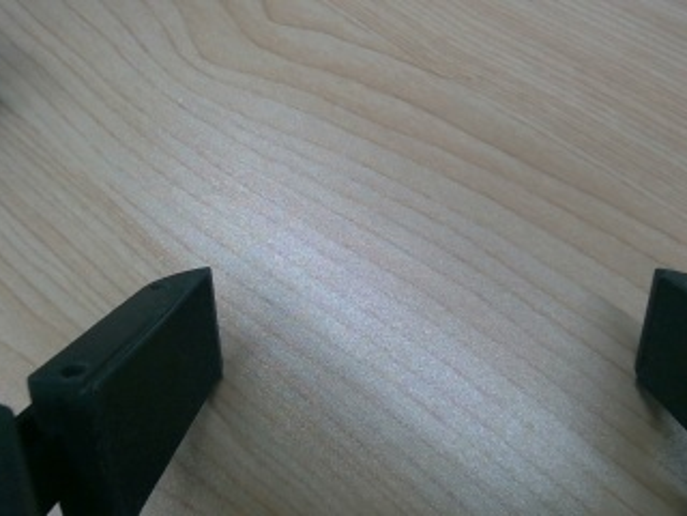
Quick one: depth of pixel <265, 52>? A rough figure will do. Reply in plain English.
Pixel <265, 52> is at a depth of 6 inches.
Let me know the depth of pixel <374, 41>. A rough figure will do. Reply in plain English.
Measured from the camera, pixel <374, 41> is 6 inches away.
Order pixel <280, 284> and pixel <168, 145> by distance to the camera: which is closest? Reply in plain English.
Depth-wise, of pixel <280, 284> and pixel <168, 145>, the nearer is pixel <280, 284>.
